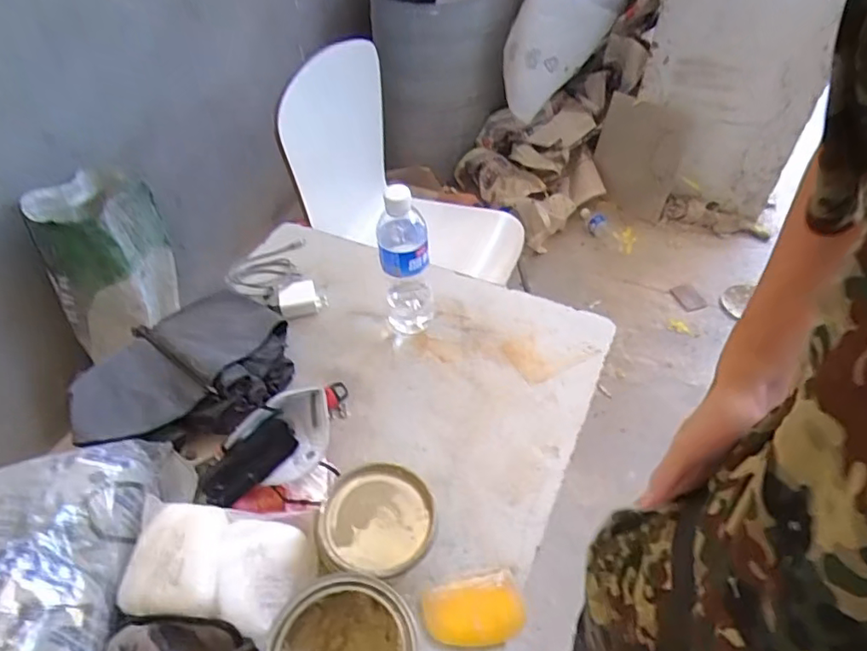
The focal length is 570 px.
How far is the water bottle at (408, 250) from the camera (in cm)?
75.9
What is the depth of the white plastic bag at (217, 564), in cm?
57.2
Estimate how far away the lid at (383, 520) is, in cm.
59.4
